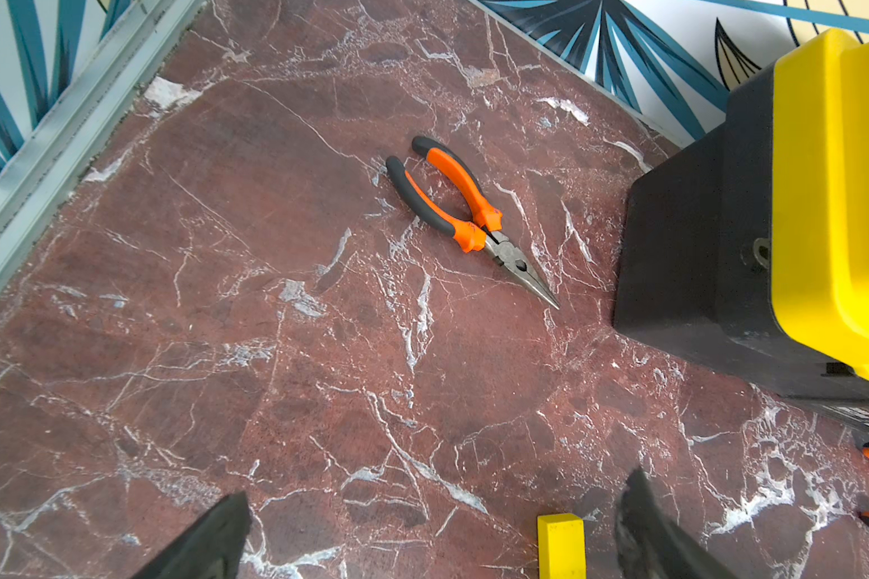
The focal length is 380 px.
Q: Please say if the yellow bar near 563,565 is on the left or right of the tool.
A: right
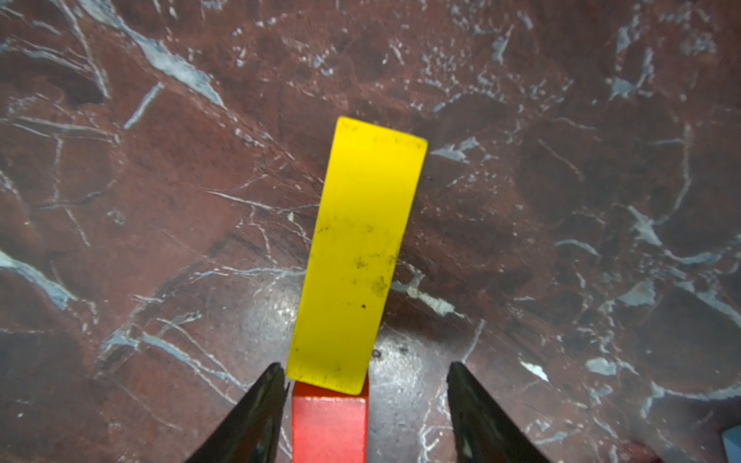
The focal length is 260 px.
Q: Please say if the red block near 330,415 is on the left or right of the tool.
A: left
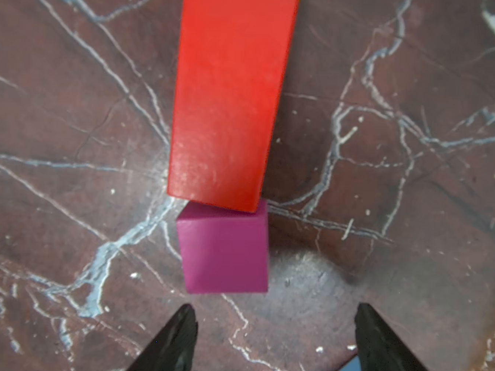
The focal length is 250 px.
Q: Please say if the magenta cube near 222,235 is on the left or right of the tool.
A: left
